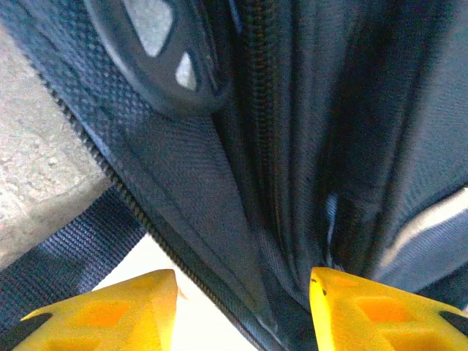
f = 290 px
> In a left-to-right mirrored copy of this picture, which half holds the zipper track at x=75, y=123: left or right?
right
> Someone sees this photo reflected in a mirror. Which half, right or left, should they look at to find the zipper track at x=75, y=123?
right
